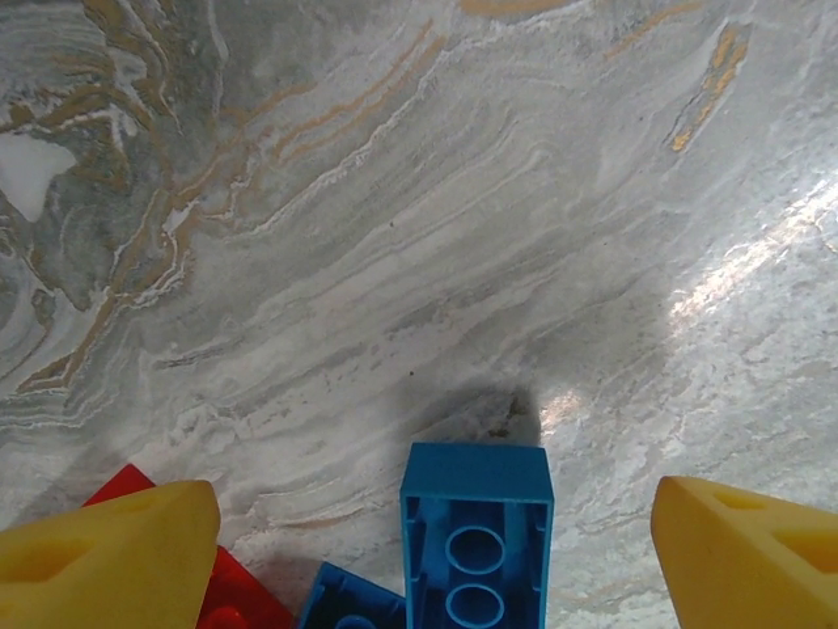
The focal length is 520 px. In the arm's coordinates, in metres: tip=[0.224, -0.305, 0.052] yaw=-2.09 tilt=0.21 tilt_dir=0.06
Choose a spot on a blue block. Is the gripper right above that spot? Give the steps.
Blue block: at (475, 501)
Going straight down, the gripper lands at: (442, 453)
Gap right in the picture ≈ 0.007 m
Gap up in the picture ≈ -0.010 m
Picture right, in the arm's axes = (cos(yaw), sin(yaw)) = (cos(-2.09), sin(-2.09)) = (-0.496, -0.868)
Picture up, in the arm's axes = (-sin(yaw), cos(yaw)) = (0.868, -0.496)
Move = gap right × picture right + gap up × picture up = 0.007 × (-0.496, -0.868) + (-0.010) × (0.868, -0.496) = (-0.012, -0.001) m
New position = tip + move = (0.224, -0.305) + (-0.012, -0.001) = (0.212, -0.306) m
Length of the move = √((-0.012)² + (-0.001)²) = 0.012 m
Lined up (within 0.02 m)? 0.012 < 0.02, so yes
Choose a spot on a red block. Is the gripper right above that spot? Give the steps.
Red block: at (237, 602)
Going straight down, the gripper lands at: (442, 453)
Gap right in the picture ≈ -0.058 m
Gap up in the picture ≈ -0.057 m
Picture right, in the arm's axes = (cos(yaw), sin(yaw)) = (cos(-2.09), sin(-2.09)) = (-0.496, -0.868)
Picture up, in the arm's axes = (-sin(yaw), cos(yaw)) = (0.868, -0.496)
Move = gap right × picture right + gap up × picture up = -0.058 × (-0.496, -0.868) + (-0.057) × (0.868, -0.496) = (-0.021, 0.079) m
New position = tip + move = (0.224, -0.305) + (-0.021, 0.079) = (0.203, -0.226) m
Length of the move = √((-0.021)² + 0.079²) = 0.082 m
Lined up (within 0.02 m)? 0.082 ≥ 0.02, so no
